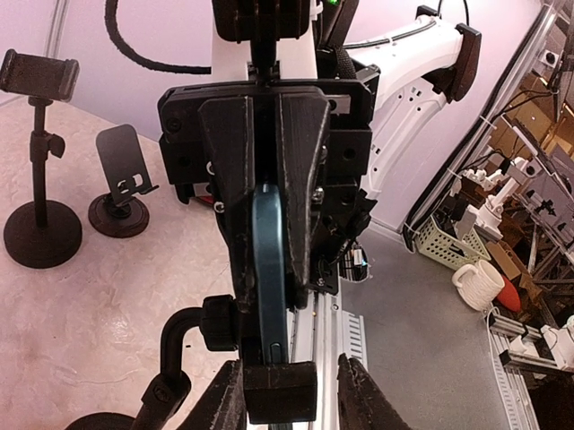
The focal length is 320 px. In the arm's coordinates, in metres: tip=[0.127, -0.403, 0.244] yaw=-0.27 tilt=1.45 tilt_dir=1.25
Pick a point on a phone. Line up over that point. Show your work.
Phone: at (268, 260)
Where the gripper would land: (291, 372)
Offset right in the picture ≈ -0.021 m
Offset up in the picture ≈ 0.012 m
Picture right, in the arm's axes = (cos(yaw), sin(yaw)) = (cos(-0.27), sin(-0.27)) = (0.964, -0.267)
Picture up, in the arm's axes = (-sin(yaw), cos(yaw)) = (0.267, 0.964)
Move = offset right · picture right + offset up · picture up = -0.021 · (0.964, -0.267) + 0.012 · (0.267, 0.964) = (-0.017, 0.017) m
Target = tip + move = (0.127, -0.403) + (-0.017, 0.017) = (0.110, -0.386) m
Length of the move = √((-0.017)² + 0.017²) = 0.024 m
Lined up to begin with (within 0.02 m)? 0.024 ≥ 0.02, so no
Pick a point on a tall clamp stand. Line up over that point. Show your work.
Tall clamp stand: at (39, 134)
Where the gripper would land: (291, 372)
Offset right in the picture ≈ -0.242 m
Offset up in the picture ≈ 0.203 m
Picture right, in the arm's axes = (cos(yaw), sin(yaw)) = (cos(-0.27), sin(-0.27)) = (0.964, -0.267)
Picture up, in the arm's axes = (-sin(yaw), cos(yaw)) = (0.267, 0.964)
Move = offset right · picture right + offset up · picture up = -0.242 · (0.964, -0.267) + 0.203 · (0.267, 0.964) = (-0.179, 0.260) m
Target = tip + move = (0.127, -0.403) + (-0.179, 0.260) = (-0.052, -0.143) m
Length of the move = √((-0.179)² + 0.260²) = 0.316 m
Lined up to begin with (within 0.02 m)? 0.316 ≥ 0.02, so no
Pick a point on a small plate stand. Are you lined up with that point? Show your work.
Small plate stand: at (121, 170)
Where the gripper would land: (291, 372)
Offset right in the picture ≈ -0.171 m
Offset up in the picture ≈ 0.290 m
Picture right, in the arm's axes = (cos(yaw), sin(yaw)) = (cos(-0.27), sin(-0.27)) = (0.964, -0.267)
Picture up, in the arm's axes = (-sin(yaw), cos(yaw)) = (0.267, 0.964)
Move = offset right · picture right + offset up · picture up = -0.171 · (0.964, -0.267) + 0.290 · (0.267, 0.964) = (-0.087, 0.325) m
Target = tip + move = (0.127, -0.403) + (-0.087, 0.325) = (0.040, -0.078) m
Length of the move = √((-0.087)² + 0.325²) = 0.336 m
Lined up (within 0.02 m)? 0.336 ≥ 0.02, so no
